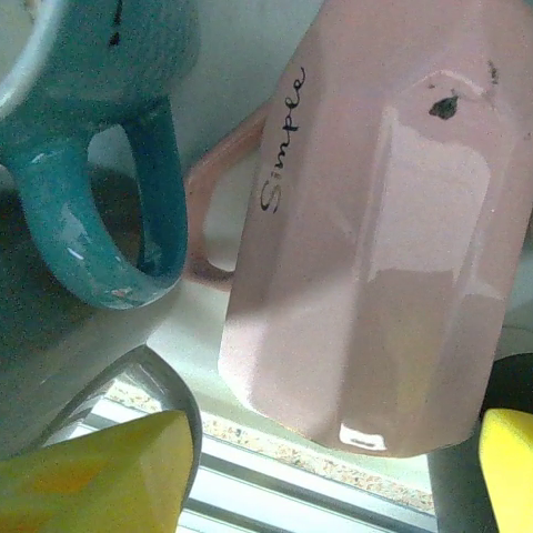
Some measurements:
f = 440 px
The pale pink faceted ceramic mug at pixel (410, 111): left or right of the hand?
Right for the pale pink faceted ceramic mug at pixel (410, 111).

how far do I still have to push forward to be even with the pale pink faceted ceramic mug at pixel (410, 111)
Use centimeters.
2.0 cm more.

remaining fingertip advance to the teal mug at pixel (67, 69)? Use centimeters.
It's 0.6 cm.

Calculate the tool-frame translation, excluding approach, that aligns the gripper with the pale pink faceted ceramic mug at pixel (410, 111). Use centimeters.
To line the gripper up with the pale pink faceted ceramic mug at pixel (410, 111) in its own frame, it should move 1.4 cm to the right and 6.3 cm up.

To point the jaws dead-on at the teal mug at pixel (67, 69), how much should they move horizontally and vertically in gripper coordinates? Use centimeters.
In the end effector's frame, pointing the fingers straight at the teal mug at pixel (67, 69) calls for a shift of 4.3 cm to the left and 7.1 cm up.

